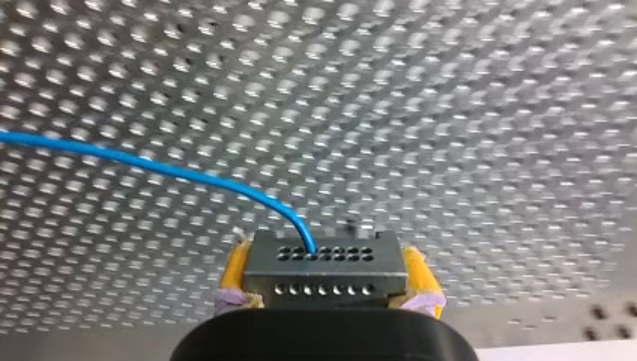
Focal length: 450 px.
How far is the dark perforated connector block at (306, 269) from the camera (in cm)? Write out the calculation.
Physical size ~ 4.2 cm
Opposite edges: (247, 269), (404, 269)
Apparent size = 404 - 247 = 157 px
Distance = focal length * physical size / apparent size = 450 * 4.2 / 157 = 12.0 cm
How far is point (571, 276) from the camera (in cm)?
37.2
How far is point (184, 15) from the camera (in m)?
0.26
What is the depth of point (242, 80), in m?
0.28
